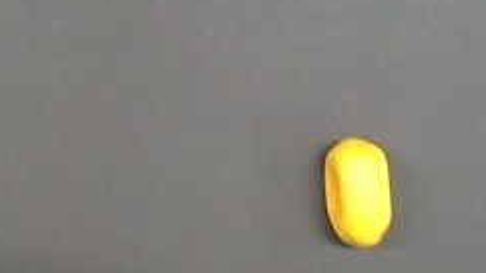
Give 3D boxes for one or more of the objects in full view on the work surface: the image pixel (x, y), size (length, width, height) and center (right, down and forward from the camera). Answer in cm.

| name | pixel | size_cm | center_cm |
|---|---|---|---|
| yellow oblong object | [356, 173] | [7.8, 4.7, 4.6] | [8.3, 4.0, 58.7] |

